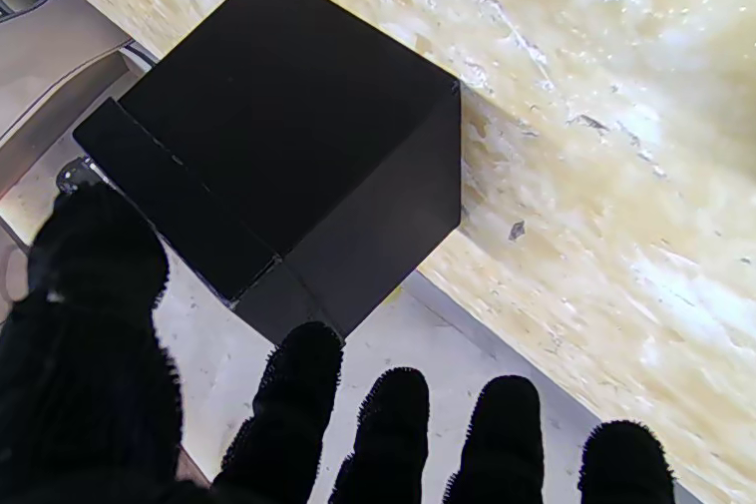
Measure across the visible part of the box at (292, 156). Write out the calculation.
Physical span ≈ 15.0 cm
Opposite edges: (181, 259), (409, 49)
Span in pixels = √((409 − 181)² + (259 − 49)²) = 310 px
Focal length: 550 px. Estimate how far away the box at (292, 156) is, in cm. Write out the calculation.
Depth = focal length × physical span / span in pixels = 550 × 15.0 / 310 = 26.6 cm
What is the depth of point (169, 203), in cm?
27.1
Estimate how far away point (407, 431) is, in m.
0.145
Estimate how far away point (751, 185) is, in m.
0.175
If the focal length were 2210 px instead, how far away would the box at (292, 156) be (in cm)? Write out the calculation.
Depth = focal length × physical span / span in pixels = 2210 × 15.0 / 310 = 106.9 cm
